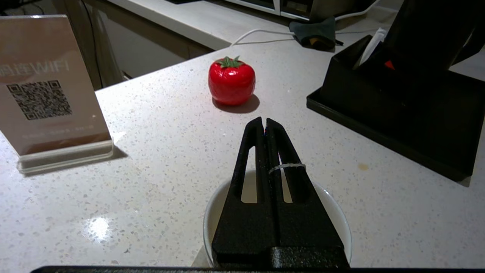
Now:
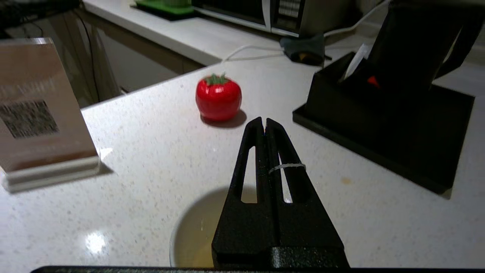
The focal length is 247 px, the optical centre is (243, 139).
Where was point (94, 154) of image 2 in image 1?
[108, 138]
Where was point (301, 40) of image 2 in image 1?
[312, 24]
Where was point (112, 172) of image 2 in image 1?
[126, 156]
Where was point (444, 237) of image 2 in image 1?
[464, 224]
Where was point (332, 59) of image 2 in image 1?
[343, 44]
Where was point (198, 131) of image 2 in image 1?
[211, 116]
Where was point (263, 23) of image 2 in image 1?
[272, 6]
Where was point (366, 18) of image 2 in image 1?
[378, 2]
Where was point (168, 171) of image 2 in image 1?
[182, 155]
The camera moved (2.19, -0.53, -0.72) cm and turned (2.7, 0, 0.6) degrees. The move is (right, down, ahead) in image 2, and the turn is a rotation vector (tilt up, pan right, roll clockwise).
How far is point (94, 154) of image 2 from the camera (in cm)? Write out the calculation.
Match in image 1: (108, 138)
Lens distortion: small
Without the rotation = (108, 138) rotated by (-2.7, 0, -0.6) degrees = (108, 151)
Shift in x = 108 - 94 = 14 px
Pixels from centre = 108 - 243 = -135 px
Depth = (focal length * move right - pixels from centre * move ahead) / shift = (247 * 2.19 - (-135) * (-0.72)) / 14 = (540.93 - 97.2) / 14 = 443.73 / 14 = 31.7 cm
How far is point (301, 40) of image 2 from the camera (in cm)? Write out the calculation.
Match in image 1: (312, 24)
Lens distortion: small
Without the rotation = (312, 24) rotated by (-2.7, 0, -0.6) degrees = (309, 37)
Shift in x = 309 - 301 = 8 px, too small to triangulate
Estimated depth: about 69.1 cm
